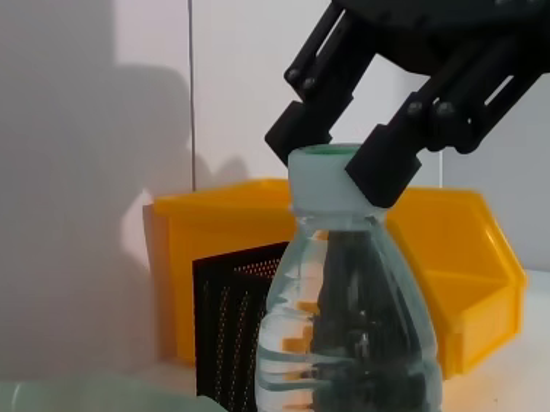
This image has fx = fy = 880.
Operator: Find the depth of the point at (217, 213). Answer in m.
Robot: 0.584 meters.
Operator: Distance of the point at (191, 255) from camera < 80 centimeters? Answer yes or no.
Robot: Yes.
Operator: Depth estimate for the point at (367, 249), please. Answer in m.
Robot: 0.277 meters.
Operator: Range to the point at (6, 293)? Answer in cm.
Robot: 52.9 centimeters.
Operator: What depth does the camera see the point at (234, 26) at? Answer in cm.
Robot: 69.0 centimeters.
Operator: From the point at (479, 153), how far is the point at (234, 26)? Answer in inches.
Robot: 15.6 inches.
